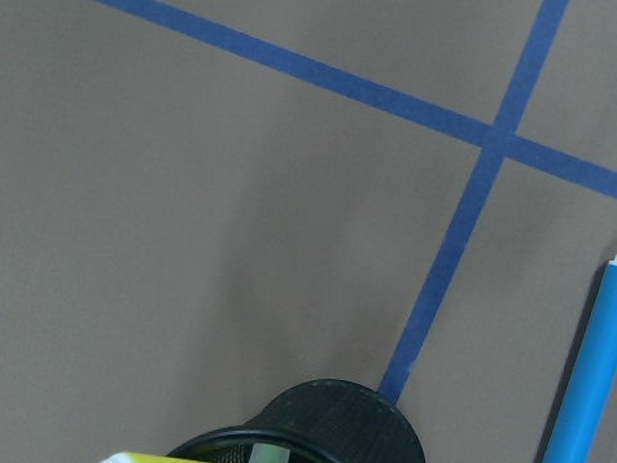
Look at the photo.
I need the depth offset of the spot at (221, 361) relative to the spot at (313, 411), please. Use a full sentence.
The extra depth of the spot at (221, 361) over the spot at (313, 411) is 5.6cm.
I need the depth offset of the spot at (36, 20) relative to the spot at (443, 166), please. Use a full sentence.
The extra depth of the spot at (36, 20) over the spot at (443, 166) is 5.5cm.
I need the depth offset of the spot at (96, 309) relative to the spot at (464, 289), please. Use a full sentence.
The extra depth of the spot at (96, 309) over the spot at (464, 289) is 4.4cm.
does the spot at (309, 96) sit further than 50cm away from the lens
Nope.
